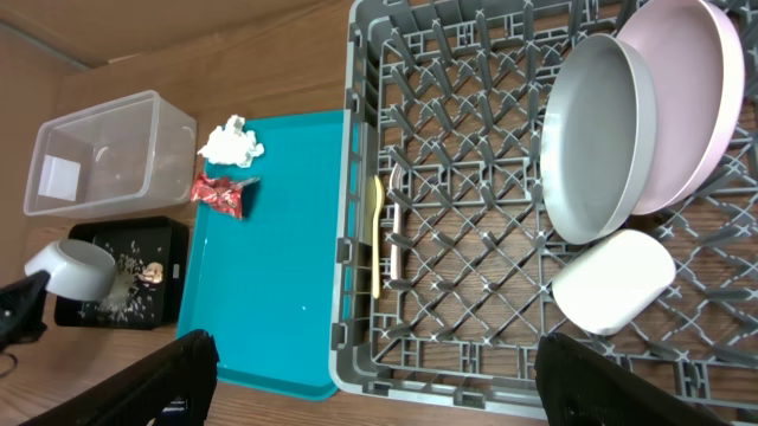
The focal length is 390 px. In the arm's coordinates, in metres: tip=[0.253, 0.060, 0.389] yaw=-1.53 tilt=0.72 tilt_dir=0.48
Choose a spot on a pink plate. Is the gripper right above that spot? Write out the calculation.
Pink plate: at (680, 33)
Where the gripper would land: (492, 307)
Gap right in the image: about 0.170 m
Gap up in the image: about 0.223 m
Image right, in the arm's axes = (cos(yaw), sin(yaw)) = (cos(-1.53), sin(-1.53)) = (0.041, -0.999)
Image up, in the arm's axes = (-sin(yaw), cos(yaw)) = (0.999, 0.041)
Move = gap right * image right + gap up * image up = 0.170 * (0.041, -0.999) + 0.223 * (0.999, 0.041) = (0.230, -0.161) m
Goal = tip + move = (0.253, 0.060) + (0.230, -0.161) = (0.483, -0.101) m
Distance to move = sqrt(0.230^2 + (-0.161)^2) = 0.281 m
Lined up (within 0.02 m)? 0.281 >= 0.02, so no
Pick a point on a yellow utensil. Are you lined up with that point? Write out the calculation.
Yellow utensil: at (377, 181)
Where the gripper would land: (492, 307)
Gap right in the image: about -0.136 m
Gap up in the image: about 0.159 m
Image right, in the arm's axes = (cos(yaw), sin(yaw)) = (cos(-1.53), sin(-1.53)) = (0.041, -0.999)
Image up, in the arm's axes = (-sin(yaw), cos(yaw)) = (0.999, 0.041)
Move = gap right * image right + gap up * image up = -0.136 * (0.041, -0.999) + 0.159 * (0.999, 0.041) = (0.153, 0.142) m
Goal = tip + move = (0.253, 0.060) + (0.153, 0.142) = (0.406, 0.202) m
Distance to move = sqrt(0.153^2 + 0.142^2) = 0.209 m
Lined up (within 0.02 m)? 0.209 >= 0.02, so no
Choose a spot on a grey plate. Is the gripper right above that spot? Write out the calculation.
Grey plate: at (598, 130)
Where the gripper would land: (492, 307)
Gap right in the image: about 0.112 m
Gap up in the image: about 0.164 m
Image right, in the arm's axes = (cos(yaw), sin(yaw)) = (cos(-1.53), sin(-1.53)) = (0.041, -0.999)
Image up, in the arm's axes = (-sin(yaw), cos(yaw)) = (0.999, 0.041)
Move = gap right * image right + gap up * image up = 0.112 * (0.041, -0.999) + 0.164 * (0.999, 0.041) = (0.168, -0.105) m
Goal = tip + move = (0.253, 0.060) + (0.168, -0.105) = (0.421, -0.045) m
Distance to move = sqrt(0.168^2 + (-0.105)^2) = 0.198 m
Lined up (within 0.02 m)? 0.198 >= 0.02, so no
